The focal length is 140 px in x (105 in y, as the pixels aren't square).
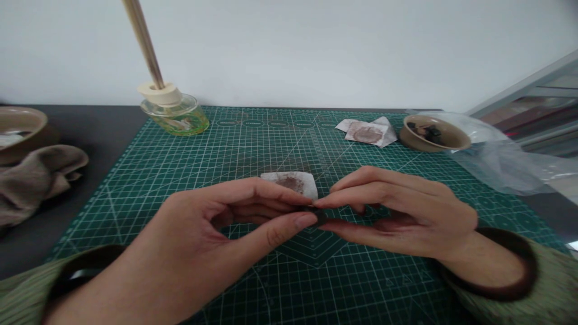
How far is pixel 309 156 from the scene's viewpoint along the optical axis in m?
0.236

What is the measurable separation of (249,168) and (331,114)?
25.0cm

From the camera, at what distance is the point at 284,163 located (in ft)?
0.725

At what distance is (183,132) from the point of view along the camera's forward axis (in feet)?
0.731

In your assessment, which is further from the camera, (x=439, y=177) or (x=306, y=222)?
(x=439, y=177)

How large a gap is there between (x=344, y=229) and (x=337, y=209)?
7.5 cm

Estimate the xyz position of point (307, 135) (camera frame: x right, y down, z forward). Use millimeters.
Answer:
(40, -69, 266)

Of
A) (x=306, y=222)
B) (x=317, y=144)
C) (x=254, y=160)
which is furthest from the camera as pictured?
(x=317, y=144)

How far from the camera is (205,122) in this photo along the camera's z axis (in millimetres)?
238

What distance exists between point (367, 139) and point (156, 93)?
1.073ft

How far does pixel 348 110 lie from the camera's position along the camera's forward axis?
333 mm

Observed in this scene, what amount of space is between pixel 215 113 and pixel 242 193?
0.258 meters

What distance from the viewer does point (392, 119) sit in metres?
0.333

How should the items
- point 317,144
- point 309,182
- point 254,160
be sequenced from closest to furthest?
point 309,182 → point 254,160 → point 317,144

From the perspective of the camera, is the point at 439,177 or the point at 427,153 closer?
the point at 439,177

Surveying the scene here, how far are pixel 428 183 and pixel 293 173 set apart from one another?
137mm

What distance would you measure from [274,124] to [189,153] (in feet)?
0.522

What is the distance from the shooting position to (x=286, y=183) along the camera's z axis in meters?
0.194

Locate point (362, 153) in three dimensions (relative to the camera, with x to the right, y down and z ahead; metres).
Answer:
(0.136, -0.022, 0.251)

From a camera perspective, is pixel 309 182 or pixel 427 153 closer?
pixel 309 182

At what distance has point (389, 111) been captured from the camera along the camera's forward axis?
352 millimetres

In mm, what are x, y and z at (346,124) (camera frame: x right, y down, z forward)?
(120, -104, 284)

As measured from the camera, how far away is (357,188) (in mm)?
101
